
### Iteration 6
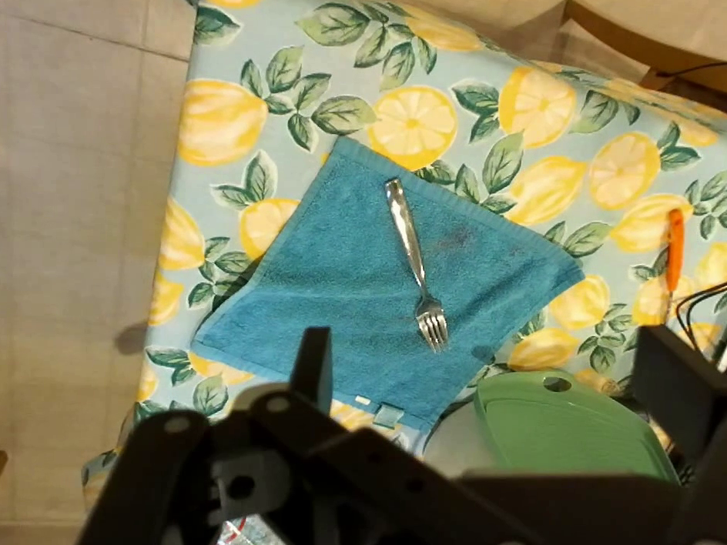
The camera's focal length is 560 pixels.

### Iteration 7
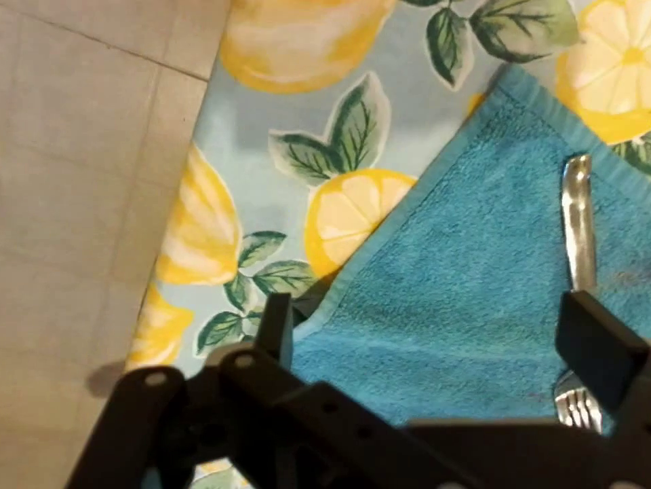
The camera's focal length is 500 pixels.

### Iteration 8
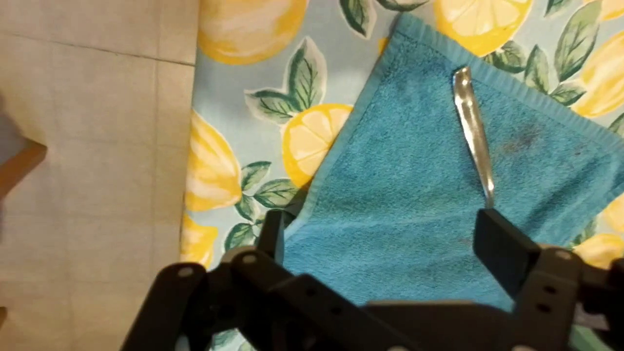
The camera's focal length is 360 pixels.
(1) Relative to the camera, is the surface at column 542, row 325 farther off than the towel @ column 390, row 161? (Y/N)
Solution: N
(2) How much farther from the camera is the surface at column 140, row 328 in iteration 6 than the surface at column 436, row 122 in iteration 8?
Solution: 121 cm
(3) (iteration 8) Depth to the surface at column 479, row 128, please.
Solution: 28 cm
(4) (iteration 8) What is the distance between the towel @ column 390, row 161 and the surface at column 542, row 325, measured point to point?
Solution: 21 cm
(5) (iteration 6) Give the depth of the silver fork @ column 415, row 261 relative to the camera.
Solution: 55 cm
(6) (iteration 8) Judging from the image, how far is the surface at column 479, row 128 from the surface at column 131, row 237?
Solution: 109 cm
